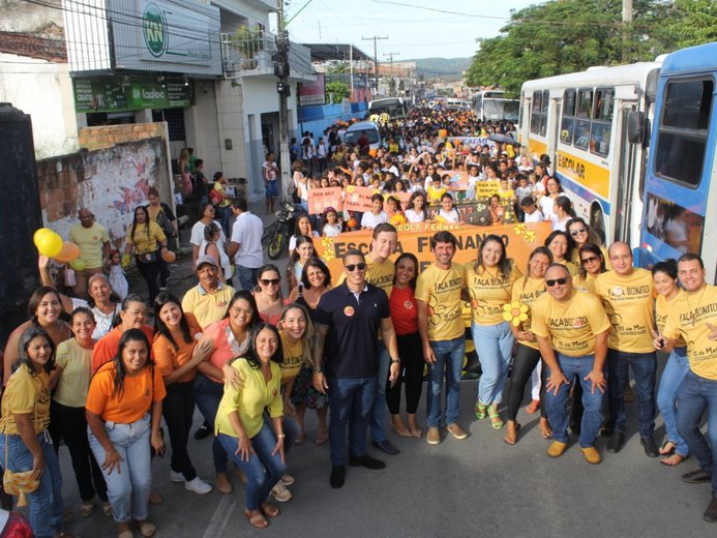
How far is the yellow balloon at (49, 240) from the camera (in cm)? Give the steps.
Edge pixels: (48, 227), (48, 257)
Actual size ≈ 29.7 cm
Size in pixels = 257 − 227 = 30 px
Focal length ≈ 730 px
Depth = focal length × actual size ÷ size in pixels = 730 × 29.7 ÷ 30 = 722.7 cm
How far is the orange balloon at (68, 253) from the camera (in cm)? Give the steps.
Edge pixels: (73, 242), (60, 262)
Actual size ≈ 25.7 cm
Size in pixels = √((73 − 60)² + (262 − 242)²) = 24 px
Depth = focal length × actual size ÷ size in pixels = 730 × 25.7 ÷ 24 = 781.7 cm
